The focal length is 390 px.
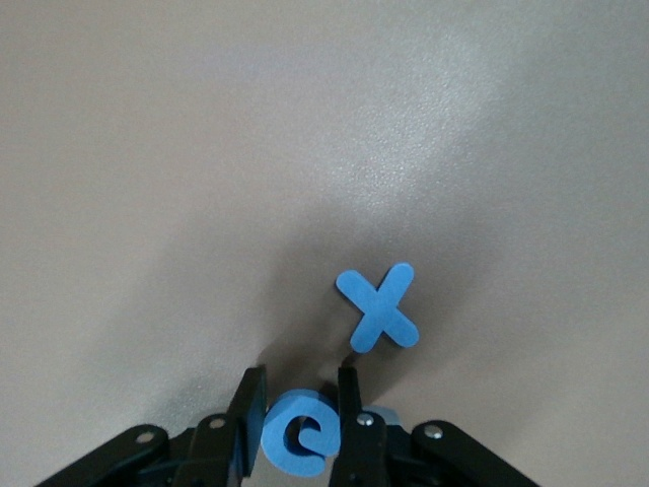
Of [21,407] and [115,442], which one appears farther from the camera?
[21,407]

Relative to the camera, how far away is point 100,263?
160 mm

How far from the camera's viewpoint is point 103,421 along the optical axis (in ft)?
0.54

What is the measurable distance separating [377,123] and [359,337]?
0.08 meters

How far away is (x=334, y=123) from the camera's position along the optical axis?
150mm

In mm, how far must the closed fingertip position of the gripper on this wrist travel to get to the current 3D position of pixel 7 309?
128

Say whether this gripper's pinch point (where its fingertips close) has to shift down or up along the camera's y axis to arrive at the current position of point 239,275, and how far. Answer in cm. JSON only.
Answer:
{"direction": "up", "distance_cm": 4.8}

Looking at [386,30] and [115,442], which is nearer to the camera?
[115,442]

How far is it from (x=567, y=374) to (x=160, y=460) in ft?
0.48

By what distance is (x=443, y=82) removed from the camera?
0.481 ft

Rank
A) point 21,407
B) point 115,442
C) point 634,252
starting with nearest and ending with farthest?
point 115,442 < point 634,252 < point 21,407

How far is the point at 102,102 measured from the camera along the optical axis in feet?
0.51

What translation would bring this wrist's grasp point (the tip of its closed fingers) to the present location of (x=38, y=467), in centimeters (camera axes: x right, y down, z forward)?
(-11.3, 3.6, 0.4)

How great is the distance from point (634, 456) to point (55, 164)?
0.841 feet

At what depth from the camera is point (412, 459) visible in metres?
0.10

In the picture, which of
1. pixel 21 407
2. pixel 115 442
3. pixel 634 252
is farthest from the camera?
pixel 21 407

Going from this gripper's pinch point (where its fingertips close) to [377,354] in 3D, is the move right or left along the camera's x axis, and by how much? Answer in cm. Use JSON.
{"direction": "right", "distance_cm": 3.1}

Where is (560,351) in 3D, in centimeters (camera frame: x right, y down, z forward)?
(9.0, 4.1, 15.0)

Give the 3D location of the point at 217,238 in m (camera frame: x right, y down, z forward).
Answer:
(-0.044, -0.002, 0.156)

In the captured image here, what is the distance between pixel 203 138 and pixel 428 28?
9.5 cm

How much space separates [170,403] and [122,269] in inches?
2.32

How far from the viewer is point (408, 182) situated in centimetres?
15.0

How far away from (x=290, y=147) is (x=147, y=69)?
0.07m

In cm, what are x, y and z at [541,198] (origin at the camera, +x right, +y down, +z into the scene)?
(8.1, -1.8, 14.7)

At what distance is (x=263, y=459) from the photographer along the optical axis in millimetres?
160

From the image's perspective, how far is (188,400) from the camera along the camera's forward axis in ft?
0.53

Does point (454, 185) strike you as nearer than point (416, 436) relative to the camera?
No
